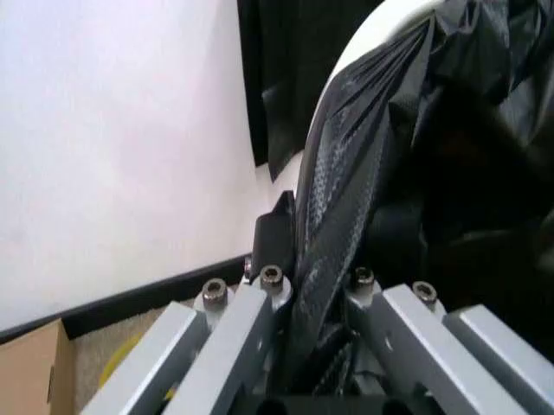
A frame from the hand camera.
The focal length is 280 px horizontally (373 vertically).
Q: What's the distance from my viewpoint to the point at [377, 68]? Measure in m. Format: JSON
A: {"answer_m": 0.108}
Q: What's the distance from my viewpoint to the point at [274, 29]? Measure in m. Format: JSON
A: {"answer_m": 0.376}
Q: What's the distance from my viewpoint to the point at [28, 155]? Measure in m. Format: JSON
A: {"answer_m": 0.397}
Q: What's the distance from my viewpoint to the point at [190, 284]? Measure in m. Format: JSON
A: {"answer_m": 0.580}
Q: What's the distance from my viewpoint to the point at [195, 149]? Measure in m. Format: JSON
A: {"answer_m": 0.468}
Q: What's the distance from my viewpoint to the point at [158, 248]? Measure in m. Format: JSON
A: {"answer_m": 0.526}
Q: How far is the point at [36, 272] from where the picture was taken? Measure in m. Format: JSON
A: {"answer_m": 0.473}
